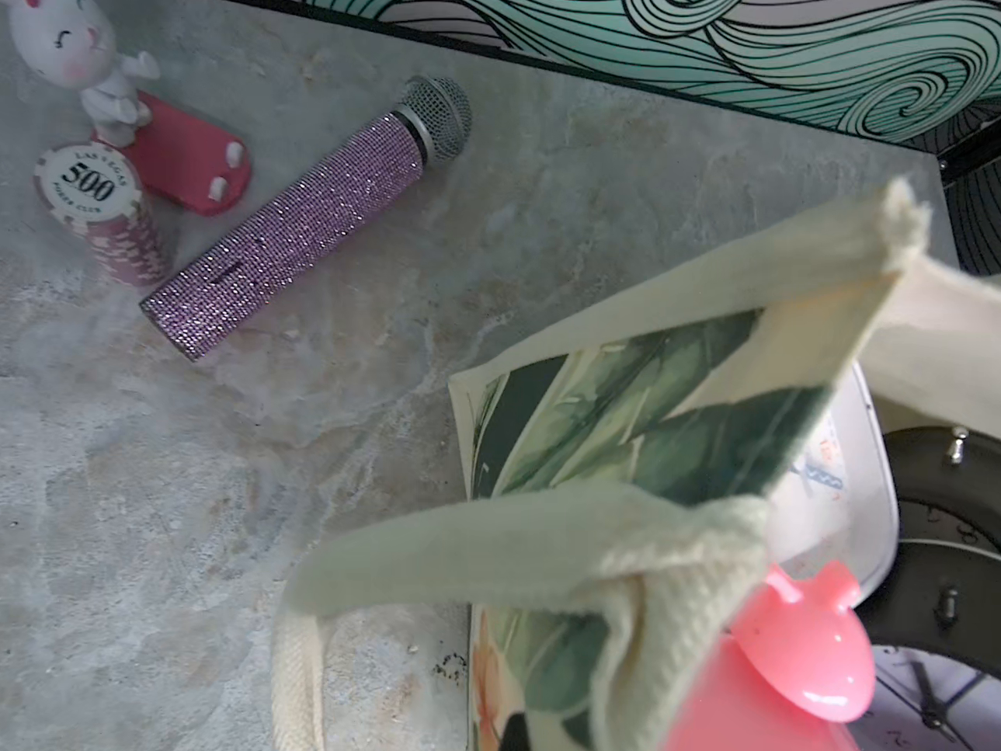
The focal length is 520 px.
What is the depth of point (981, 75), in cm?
53.6
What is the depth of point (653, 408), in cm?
10.2
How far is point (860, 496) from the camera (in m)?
0.167
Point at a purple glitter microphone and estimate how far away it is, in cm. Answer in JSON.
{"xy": [350, 186], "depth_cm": 32.1}
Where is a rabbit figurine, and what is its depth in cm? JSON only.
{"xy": [60, 28], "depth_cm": 23.2}
